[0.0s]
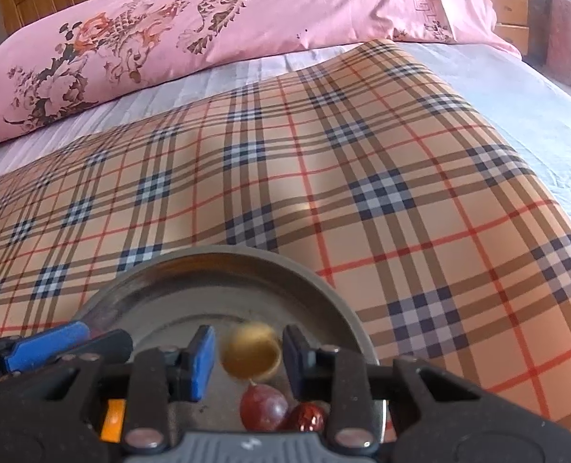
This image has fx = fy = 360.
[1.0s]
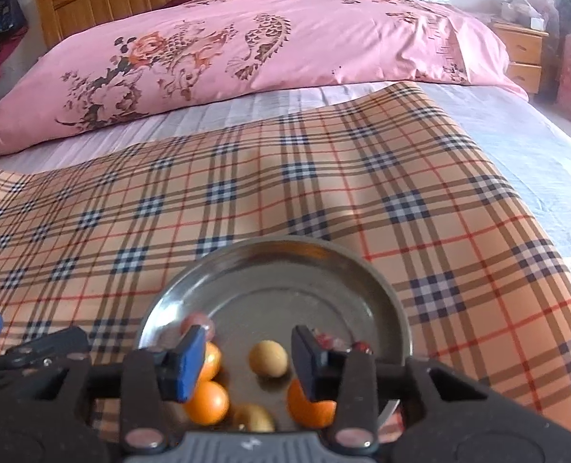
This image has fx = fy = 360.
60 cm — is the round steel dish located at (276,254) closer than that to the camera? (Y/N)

Y.

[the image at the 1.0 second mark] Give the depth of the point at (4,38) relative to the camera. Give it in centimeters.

149.0

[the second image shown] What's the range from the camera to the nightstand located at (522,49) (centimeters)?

144.8

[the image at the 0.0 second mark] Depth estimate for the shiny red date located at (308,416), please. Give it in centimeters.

15.8

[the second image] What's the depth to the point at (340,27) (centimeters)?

77.1

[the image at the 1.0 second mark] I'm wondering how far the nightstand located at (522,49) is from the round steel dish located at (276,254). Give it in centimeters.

202.5

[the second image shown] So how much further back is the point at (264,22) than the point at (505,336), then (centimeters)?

54.1

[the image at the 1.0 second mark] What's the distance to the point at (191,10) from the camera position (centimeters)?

85.7

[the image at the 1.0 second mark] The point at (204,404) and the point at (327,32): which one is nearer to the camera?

point at (204,404)

